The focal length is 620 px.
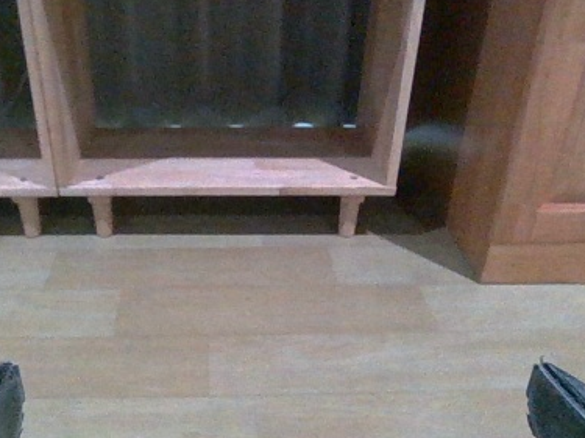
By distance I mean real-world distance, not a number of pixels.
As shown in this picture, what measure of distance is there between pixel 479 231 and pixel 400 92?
10.59 inches

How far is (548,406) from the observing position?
99mm

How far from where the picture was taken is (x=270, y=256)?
1112 mm

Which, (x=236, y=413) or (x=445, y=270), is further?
(x=445, y=270)

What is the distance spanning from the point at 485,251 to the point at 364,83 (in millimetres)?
394

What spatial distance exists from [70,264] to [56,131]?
0.763 ft

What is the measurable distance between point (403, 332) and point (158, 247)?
45.4 centimetres

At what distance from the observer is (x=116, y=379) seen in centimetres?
83.3

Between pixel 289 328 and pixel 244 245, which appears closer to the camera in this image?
pixel 289 328

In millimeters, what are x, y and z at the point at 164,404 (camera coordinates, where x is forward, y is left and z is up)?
(803, 170, -247)

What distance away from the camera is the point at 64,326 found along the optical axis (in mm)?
916

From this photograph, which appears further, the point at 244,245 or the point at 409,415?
the point at 244,245

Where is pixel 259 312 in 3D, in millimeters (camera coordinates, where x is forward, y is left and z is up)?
(977, 53, -148)

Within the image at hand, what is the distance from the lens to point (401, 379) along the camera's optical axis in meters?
0.88

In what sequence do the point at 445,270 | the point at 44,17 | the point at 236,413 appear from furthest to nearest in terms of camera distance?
the point at 445,270, the point at 44,17, the point at 236,413

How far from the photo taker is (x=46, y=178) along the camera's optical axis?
1095mm

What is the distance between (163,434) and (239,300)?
28.7 cm

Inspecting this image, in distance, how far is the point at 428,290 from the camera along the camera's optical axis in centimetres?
105.3

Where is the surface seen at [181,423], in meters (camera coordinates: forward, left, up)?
(0.780, 0.143, -0.264)

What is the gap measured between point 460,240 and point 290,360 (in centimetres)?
42.3

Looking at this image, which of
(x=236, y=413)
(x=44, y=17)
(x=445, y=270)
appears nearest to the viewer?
(x=236, y=413)

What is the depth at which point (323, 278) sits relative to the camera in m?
1.06

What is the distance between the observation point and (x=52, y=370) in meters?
0.84
